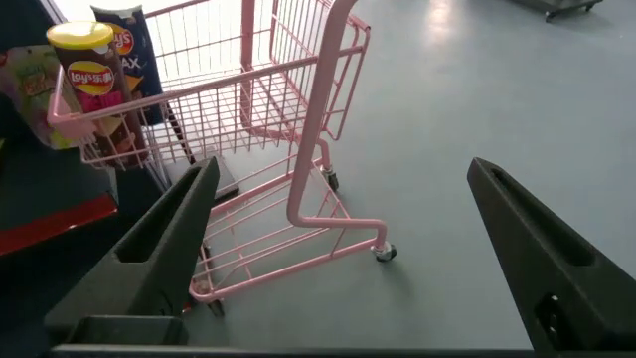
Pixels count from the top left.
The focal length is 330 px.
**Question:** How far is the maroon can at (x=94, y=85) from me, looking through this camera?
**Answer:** I'd estimate 16.8 inches.

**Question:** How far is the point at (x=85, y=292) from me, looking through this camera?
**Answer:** I'd estimate 2.7 inches.

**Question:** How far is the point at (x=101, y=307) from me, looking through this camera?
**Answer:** I'd estimate 2.5 inches.

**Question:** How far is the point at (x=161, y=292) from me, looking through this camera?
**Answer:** I'd estimate 3.1 inches.

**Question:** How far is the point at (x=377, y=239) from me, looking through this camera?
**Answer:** I'd estimate 38.4 inches.

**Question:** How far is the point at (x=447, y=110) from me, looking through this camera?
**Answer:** I'd estimate 63.4 inches.

